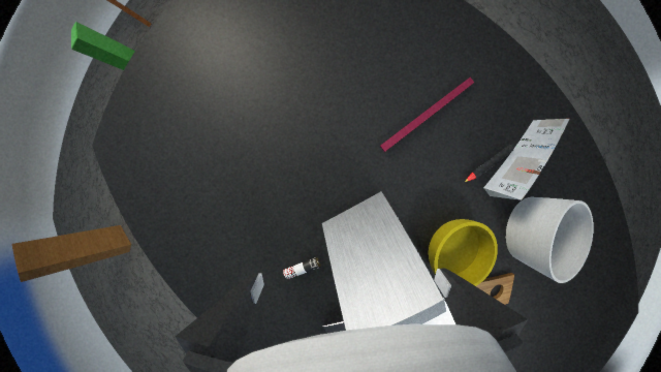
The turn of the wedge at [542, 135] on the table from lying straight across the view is 44°.
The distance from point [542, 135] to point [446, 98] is 0.149 metres.
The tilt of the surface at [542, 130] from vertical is 12°.
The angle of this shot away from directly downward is 8°.
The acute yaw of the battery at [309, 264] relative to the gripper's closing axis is 25°.
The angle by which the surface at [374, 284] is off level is 53°.
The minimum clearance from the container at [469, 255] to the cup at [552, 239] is 0.041 metres.
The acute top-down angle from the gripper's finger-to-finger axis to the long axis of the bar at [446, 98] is 37°.
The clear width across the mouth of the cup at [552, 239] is 0.093 metres.
